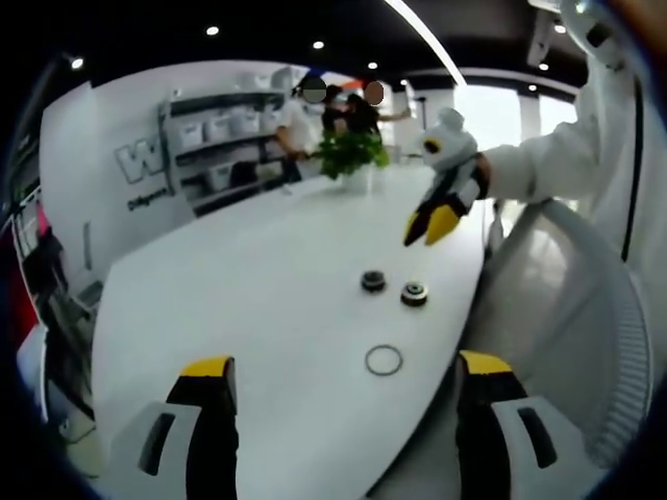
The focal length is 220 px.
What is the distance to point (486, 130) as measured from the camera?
3555 mm

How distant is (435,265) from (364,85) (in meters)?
4.660

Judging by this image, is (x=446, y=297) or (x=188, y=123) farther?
(x=188, y=123)

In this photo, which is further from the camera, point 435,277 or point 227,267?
point 227,267

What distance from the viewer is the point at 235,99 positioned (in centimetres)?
181.8

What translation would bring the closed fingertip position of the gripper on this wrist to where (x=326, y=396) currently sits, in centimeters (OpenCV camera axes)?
(-1.8, 9.3, 8.8)

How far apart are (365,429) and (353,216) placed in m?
0.603

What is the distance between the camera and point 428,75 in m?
3.572

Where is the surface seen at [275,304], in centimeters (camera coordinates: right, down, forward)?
(-10.8, 8.2, 35.1)

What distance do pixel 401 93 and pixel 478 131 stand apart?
2000 millimetres

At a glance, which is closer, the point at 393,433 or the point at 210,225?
the point at 393,433

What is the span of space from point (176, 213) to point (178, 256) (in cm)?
79.1

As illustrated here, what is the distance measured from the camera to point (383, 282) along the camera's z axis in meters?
0.350

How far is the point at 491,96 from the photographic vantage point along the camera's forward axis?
3.044 metres

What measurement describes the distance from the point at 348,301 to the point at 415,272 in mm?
141

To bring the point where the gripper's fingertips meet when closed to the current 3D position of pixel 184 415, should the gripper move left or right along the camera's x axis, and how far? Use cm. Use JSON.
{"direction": "left", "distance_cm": 5.9}

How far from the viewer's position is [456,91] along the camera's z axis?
3505 millimetres

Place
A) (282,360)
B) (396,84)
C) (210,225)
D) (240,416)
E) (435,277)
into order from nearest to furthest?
(240,416) < (282,360) < (435,277) < (210,225) < (396,84)

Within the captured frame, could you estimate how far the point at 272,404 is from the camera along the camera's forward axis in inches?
7.66

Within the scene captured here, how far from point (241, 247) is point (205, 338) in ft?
1.108

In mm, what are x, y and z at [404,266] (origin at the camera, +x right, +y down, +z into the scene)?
(124, 21, 414)

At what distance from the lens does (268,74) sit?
1.826m

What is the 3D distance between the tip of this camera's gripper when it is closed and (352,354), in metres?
0.151

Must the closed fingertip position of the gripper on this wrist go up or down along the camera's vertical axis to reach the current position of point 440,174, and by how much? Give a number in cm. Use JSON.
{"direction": "up", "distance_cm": 17.8}

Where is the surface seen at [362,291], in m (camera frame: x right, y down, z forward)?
(0.036, 0.059, 0.361)

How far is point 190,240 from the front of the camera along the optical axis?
702mm

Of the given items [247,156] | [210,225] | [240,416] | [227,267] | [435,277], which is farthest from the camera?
[247,156]
